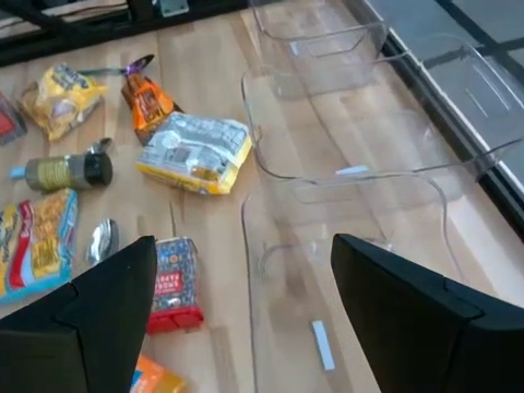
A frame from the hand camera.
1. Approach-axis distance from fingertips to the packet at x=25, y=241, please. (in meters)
0.260 meters along the approach axis.
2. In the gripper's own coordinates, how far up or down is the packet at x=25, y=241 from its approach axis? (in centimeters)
It's 13.6 centimeters down.
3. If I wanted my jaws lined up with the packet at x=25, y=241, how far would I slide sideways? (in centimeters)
Just about 23.0 centimeters left.
